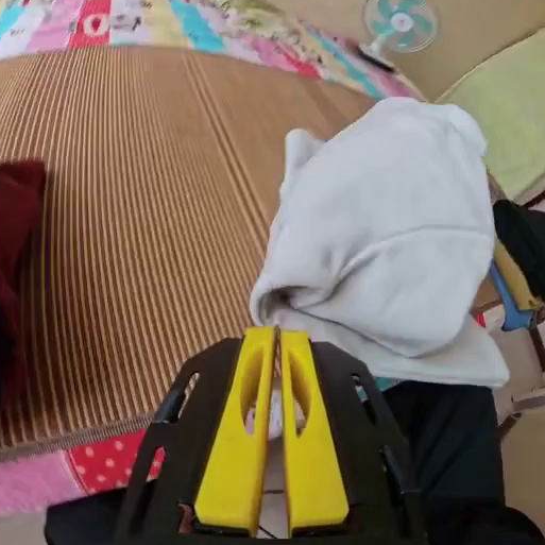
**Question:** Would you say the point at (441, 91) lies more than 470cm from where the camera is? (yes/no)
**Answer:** No

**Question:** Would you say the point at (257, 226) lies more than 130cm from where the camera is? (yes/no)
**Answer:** No

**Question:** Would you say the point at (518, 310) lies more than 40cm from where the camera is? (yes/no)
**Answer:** Yes

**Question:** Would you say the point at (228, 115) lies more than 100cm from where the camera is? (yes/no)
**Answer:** No

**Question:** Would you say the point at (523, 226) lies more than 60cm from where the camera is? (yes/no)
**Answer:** Yes

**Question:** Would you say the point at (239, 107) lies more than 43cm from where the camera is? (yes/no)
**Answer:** Yes

